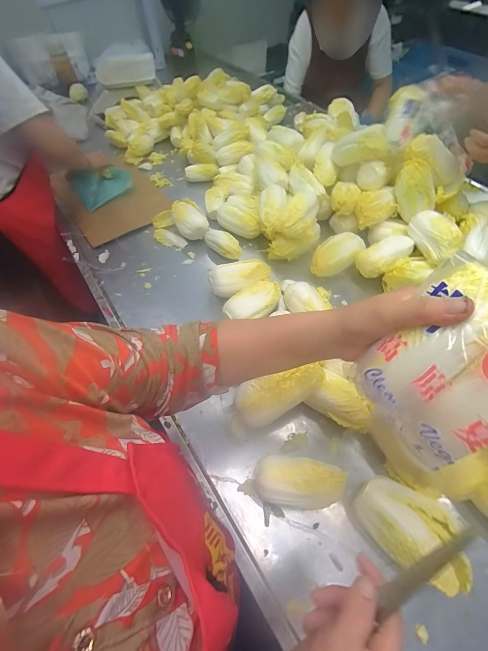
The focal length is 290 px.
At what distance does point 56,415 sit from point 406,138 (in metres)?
0.838

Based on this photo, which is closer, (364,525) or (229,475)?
(364,525)

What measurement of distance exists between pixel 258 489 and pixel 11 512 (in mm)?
346

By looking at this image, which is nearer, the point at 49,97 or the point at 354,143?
the point at 354,143

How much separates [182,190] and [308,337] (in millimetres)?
832

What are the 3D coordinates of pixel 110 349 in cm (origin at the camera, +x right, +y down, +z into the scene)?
(-11.6, 2.1, 25.3)

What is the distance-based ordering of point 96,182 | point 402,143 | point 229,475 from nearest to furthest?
1. point 229,475
2. point 402,143
3. point 96,182

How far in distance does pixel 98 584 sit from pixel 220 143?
1069mm

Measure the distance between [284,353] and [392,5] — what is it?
83.28 inches

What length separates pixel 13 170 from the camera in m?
0.700

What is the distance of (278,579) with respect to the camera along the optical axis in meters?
0.410

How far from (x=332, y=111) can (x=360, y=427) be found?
981 millimetres

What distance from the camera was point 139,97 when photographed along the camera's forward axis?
45.15 inches

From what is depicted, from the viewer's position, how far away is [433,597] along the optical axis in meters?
0.398

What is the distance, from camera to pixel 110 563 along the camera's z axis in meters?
0.188

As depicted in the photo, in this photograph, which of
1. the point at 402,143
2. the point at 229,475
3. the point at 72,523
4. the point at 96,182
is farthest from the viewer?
the point at 96,182

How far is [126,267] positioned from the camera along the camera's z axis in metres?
0.748

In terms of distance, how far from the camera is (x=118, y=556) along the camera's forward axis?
193mm

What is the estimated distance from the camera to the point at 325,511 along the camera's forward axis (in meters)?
0.455

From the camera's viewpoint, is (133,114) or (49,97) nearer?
(133,114)

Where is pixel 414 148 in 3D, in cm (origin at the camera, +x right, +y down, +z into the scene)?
(37.5, -39.0, 64.4)

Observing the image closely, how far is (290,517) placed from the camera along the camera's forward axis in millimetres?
453

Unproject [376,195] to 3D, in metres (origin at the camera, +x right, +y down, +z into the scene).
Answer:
(0.316, -0.309, 0.695)
